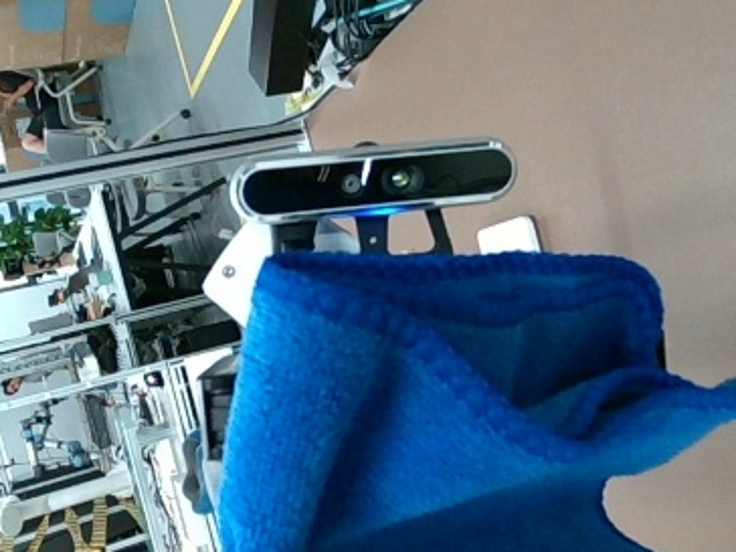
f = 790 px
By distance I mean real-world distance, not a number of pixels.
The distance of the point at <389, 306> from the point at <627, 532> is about 35.7 inches.
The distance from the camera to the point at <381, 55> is 47.6 inches.
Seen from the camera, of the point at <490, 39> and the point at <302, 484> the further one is the point at <490, 39>.
